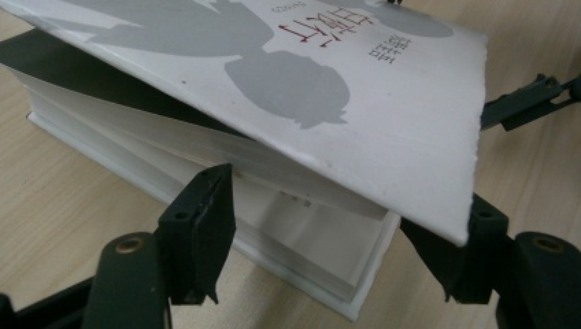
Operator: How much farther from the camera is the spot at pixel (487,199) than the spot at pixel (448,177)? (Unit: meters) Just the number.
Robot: 0.085
